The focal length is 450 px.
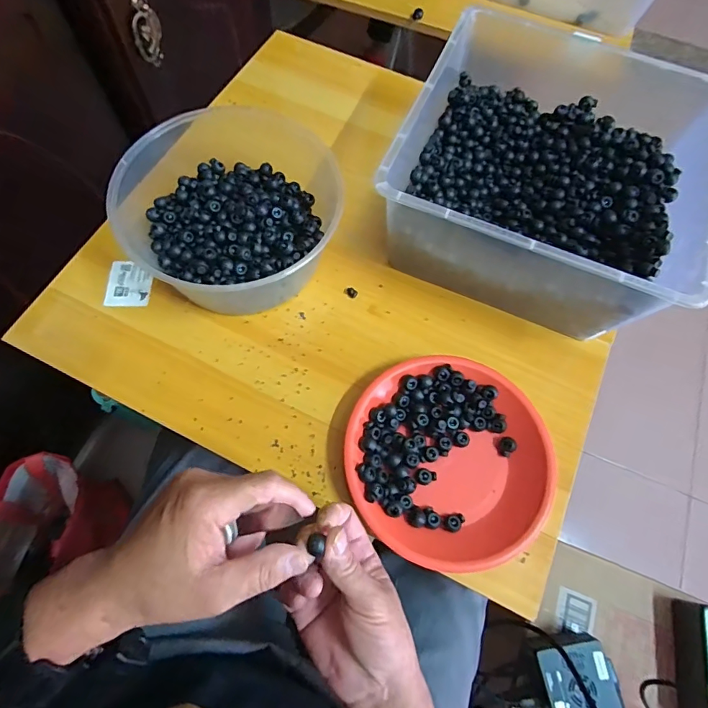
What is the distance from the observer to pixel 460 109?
1.732 feet

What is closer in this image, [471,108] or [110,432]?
[471,108]

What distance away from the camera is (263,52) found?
642 mm

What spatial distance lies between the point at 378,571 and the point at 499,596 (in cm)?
14.2

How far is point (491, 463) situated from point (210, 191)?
0.420m

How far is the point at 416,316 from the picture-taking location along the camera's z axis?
0.508 m

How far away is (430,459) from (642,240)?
0.308 meters

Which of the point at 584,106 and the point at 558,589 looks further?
the point at 558,589

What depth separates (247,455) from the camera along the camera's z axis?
1.453 ft

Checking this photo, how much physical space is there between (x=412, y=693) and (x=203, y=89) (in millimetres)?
797

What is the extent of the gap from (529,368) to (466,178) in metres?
0.237

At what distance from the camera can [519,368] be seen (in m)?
0.495

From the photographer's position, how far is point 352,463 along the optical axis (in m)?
0.421

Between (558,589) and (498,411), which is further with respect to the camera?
(558,589)

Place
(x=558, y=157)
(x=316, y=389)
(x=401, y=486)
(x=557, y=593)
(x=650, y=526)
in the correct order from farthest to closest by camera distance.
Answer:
(x=650, y=526) > (x=557, y=593) > (x=558, y=157) > (x=316, y=389) > (x=401, y=486)

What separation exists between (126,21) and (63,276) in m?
0.320

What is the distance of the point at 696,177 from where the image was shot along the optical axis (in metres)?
0.447

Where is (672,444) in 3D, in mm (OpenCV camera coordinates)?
(659, 186, 946)

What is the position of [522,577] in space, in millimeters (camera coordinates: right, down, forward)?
(155, 206, 421)

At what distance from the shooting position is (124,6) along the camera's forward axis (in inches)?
20.20

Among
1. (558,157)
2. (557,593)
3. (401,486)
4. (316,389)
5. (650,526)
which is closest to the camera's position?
(401,486)

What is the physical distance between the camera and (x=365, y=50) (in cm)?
129.1

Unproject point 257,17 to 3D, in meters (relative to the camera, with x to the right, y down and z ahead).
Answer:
(-0.164, -0.571, 0.738)
